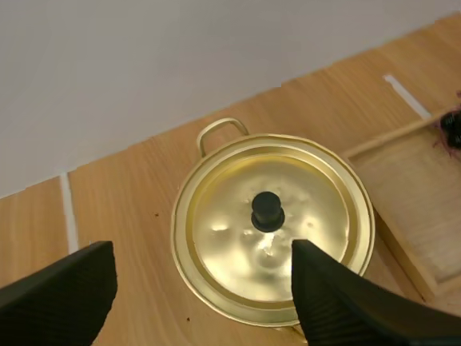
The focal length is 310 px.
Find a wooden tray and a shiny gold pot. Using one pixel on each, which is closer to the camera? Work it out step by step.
Wooden tray: at (427, 192), depth ≈ 31.6 cm
Shiny gold pot: at (222, 238), depth ≈ 26.2 cm
Depths: 26.2 < 31.6
Answer: shiny gold pot
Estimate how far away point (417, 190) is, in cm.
32.0
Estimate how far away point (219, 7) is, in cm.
31.2
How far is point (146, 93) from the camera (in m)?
0.36
